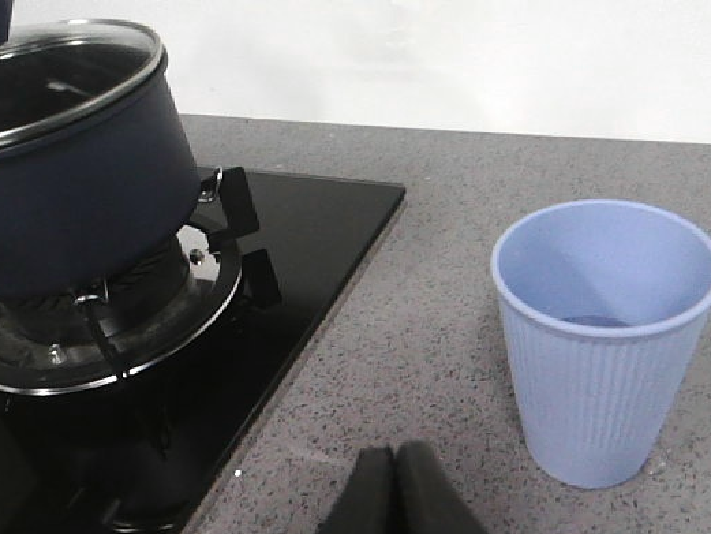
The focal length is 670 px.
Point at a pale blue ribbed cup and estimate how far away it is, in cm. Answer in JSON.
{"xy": [610, 286], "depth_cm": 29.5}
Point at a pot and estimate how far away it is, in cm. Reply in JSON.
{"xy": [79, 180], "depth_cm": 31.6}
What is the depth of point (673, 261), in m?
0.274
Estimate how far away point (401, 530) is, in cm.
9.4
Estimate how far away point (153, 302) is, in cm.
40.2
